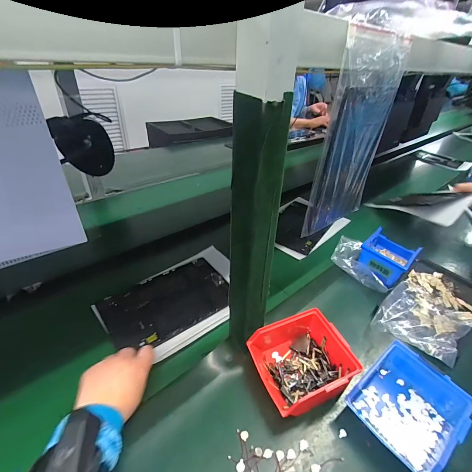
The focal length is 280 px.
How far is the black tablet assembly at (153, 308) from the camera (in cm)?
54.9
